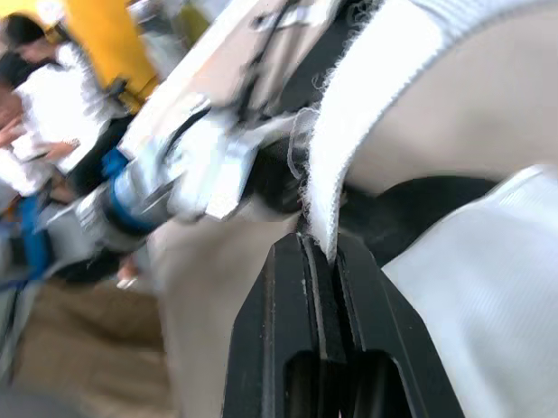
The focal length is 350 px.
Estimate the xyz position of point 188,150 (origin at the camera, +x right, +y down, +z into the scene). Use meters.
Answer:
(-0.050, -0.032, 0.195)

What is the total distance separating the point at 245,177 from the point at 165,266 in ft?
0.85

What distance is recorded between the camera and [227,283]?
31.5 centimetres

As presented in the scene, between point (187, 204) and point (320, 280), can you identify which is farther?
point (187, 204)

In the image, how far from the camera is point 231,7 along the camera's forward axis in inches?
26.83

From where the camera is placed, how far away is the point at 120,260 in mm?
355

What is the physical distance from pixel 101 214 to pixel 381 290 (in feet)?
0.97

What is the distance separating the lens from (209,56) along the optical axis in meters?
0.62

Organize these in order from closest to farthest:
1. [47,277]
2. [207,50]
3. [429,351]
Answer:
[429,351] → [47,277] → [207,50]

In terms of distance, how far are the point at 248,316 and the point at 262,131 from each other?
15.1 centimetres

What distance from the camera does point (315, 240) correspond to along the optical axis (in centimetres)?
8.1

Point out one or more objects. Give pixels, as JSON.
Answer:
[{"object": "frayed white strap", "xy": [324, 162]}, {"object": "table", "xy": [210, 307]}]

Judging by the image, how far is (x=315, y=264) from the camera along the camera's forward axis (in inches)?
2.89

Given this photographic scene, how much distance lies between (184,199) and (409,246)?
132 mm

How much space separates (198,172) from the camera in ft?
0.56

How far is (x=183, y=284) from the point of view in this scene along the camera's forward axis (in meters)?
0.36

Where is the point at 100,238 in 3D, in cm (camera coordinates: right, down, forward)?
(-16.0, 2.7, 31.9)

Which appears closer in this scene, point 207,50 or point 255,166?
point 255,166
